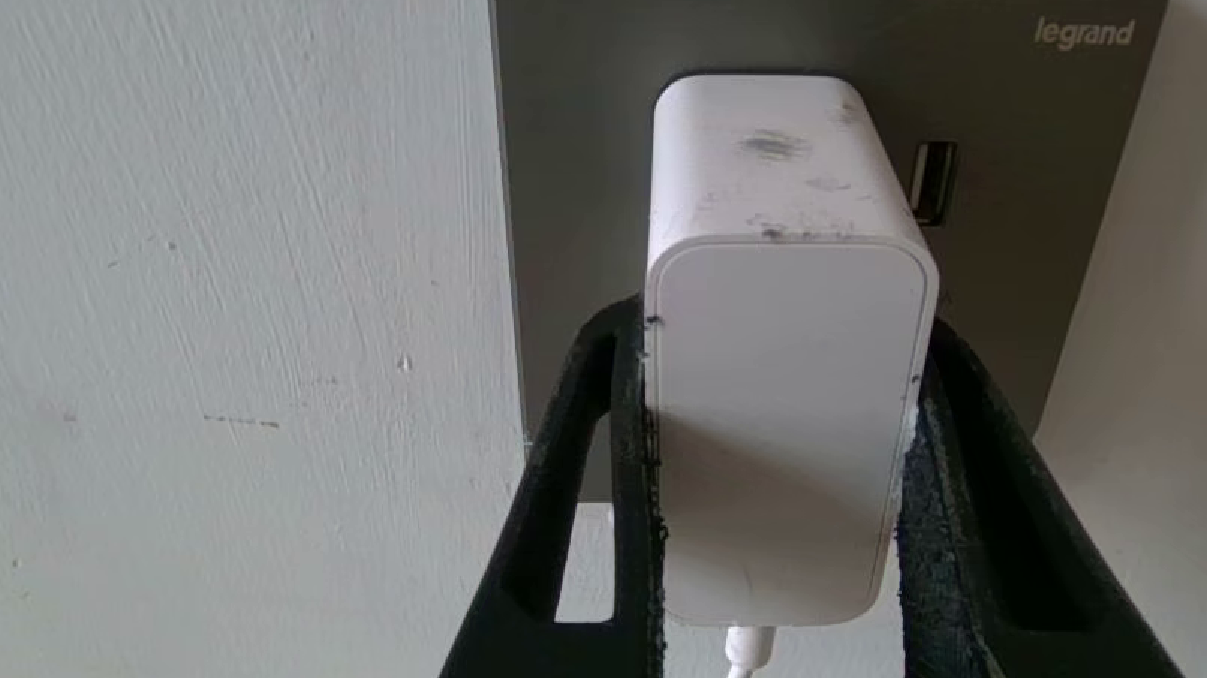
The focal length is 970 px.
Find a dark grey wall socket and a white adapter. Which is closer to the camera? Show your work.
Dark grey wall socket: pixel (595, 123), depth ≈ 13.5 cm
White adapter: pixel (788, 419), depth ≈ 10.9 cm
Depths: 10.9 < 13.5
Closer: white adapter
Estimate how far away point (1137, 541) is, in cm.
19.8
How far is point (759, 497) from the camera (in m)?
0.12
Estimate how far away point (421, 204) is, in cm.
15.0
